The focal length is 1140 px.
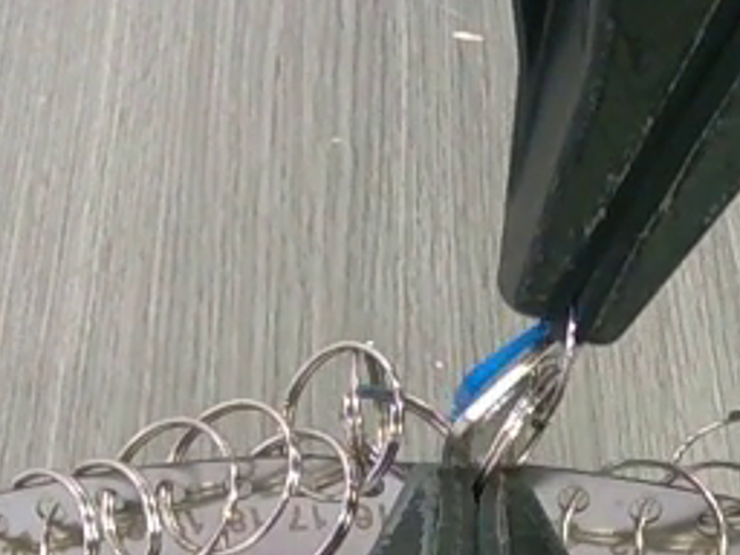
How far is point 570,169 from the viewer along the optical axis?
0.110 metres

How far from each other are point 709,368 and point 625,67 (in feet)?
0.618

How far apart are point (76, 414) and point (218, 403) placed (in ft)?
0.109

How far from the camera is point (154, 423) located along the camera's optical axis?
27.2 centimetres

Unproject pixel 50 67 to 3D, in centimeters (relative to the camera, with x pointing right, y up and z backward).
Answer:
(-9.0, 5.9, -33.9)

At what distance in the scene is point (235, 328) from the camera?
288 mm

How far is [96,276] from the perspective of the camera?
0.298 m

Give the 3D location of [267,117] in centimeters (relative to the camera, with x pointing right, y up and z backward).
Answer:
(-2.8, 4.4, -32.5)

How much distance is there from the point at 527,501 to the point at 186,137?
0.217 meters

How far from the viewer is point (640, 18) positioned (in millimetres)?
96

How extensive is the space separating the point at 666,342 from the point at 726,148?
180 millimetres

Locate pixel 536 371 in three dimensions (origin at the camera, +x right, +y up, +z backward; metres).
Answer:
(0.020, -0.011, -0.134)

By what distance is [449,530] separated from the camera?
0.115 meters

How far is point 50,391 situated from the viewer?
0.920 ft

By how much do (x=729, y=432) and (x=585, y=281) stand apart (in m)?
0.156

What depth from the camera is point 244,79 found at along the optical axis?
33.3 centimetres

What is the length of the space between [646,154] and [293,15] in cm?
25.1

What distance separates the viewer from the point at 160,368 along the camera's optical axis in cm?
28.2
